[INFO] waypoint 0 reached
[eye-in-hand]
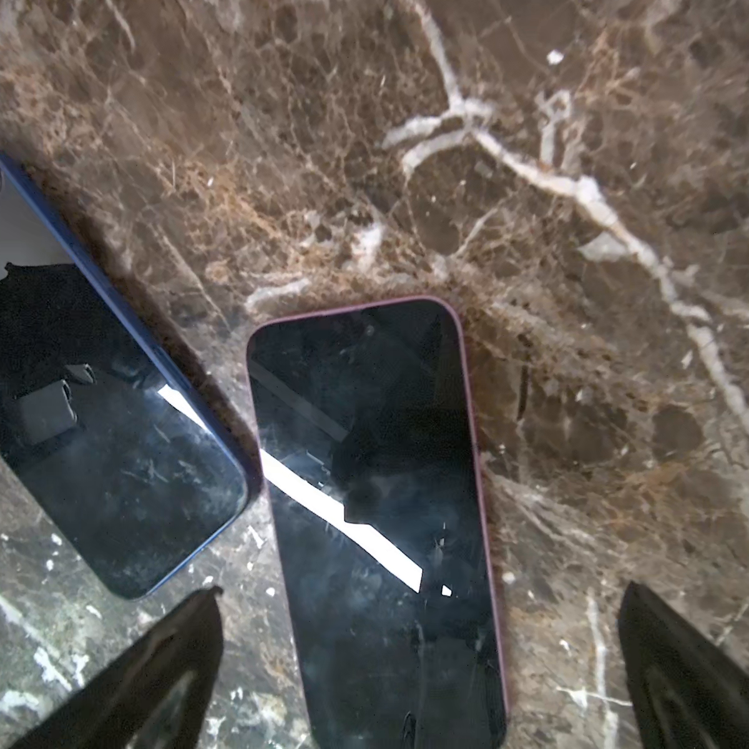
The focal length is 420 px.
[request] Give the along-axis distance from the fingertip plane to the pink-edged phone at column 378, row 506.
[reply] 43 mm.
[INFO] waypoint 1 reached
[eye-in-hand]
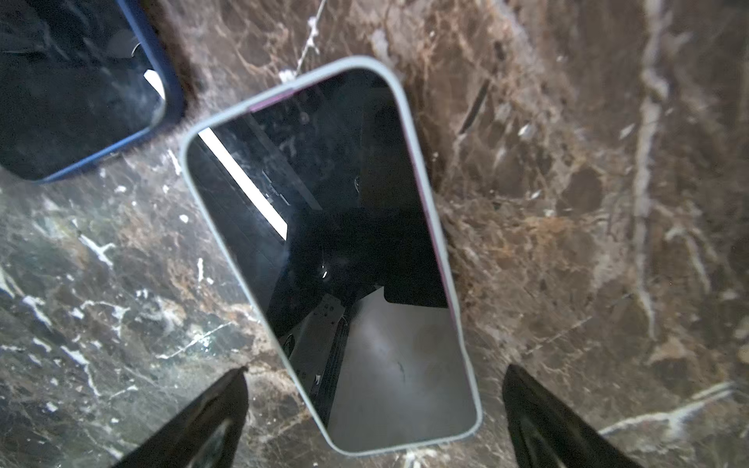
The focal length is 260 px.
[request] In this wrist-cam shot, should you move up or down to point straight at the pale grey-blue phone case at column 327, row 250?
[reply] Up.
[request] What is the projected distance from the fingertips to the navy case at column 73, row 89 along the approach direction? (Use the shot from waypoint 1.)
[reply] 30 mm.
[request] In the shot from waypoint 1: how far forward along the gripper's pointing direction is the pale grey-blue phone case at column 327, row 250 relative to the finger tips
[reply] 23 mm.
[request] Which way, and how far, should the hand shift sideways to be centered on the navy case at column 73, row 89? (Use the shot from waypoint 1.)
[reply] Left by 91 mm.
